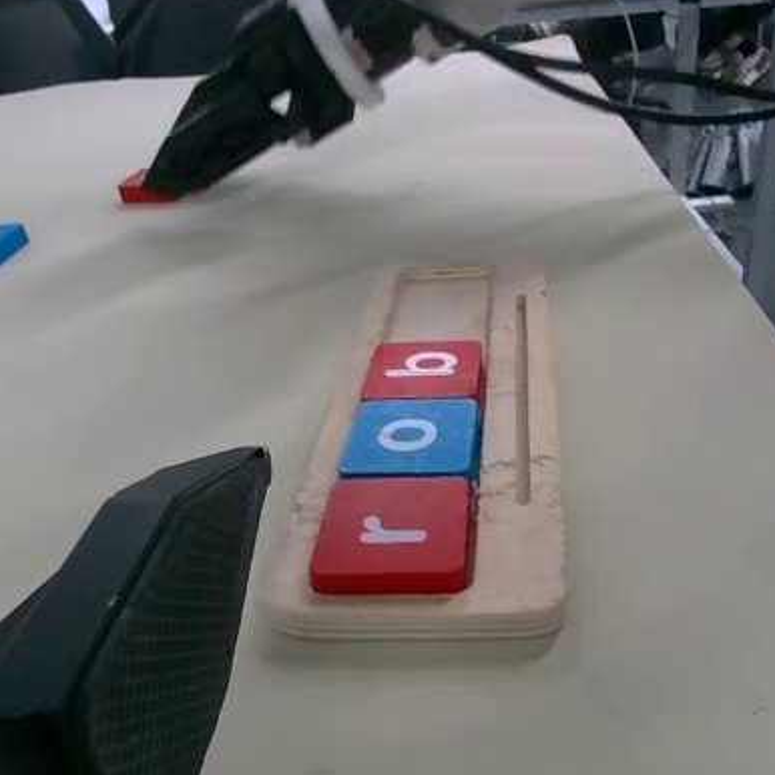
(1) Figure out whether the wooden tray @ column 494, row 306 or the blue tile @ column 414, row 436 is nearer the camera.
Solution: the blue tile
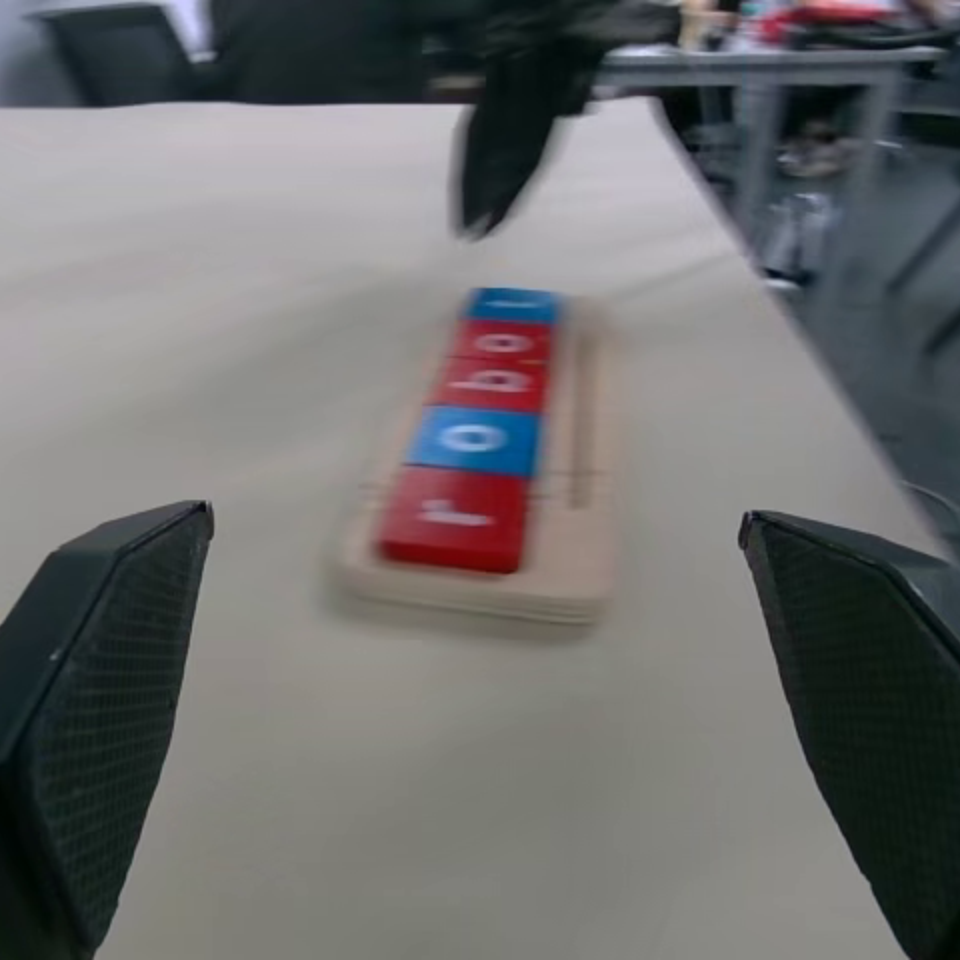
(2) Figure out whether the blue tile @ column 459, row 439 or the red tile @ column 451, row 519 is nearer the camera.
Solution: the red tile
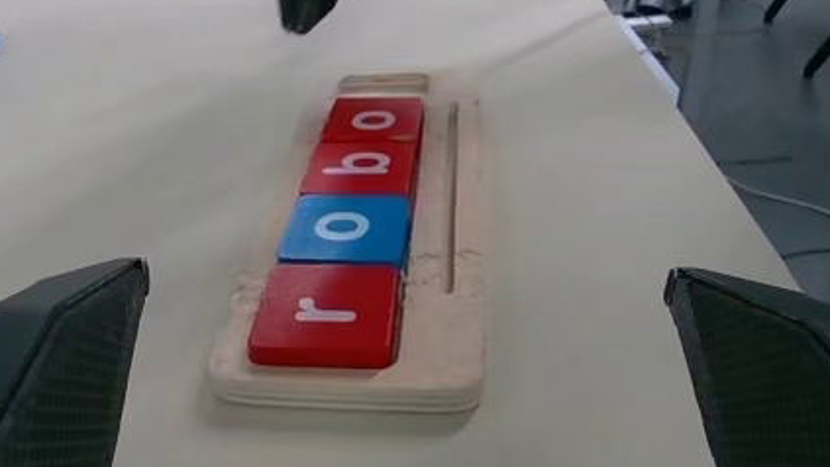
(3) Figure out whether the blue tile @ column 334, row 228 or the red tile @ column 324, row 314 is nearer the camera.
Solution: the red tile
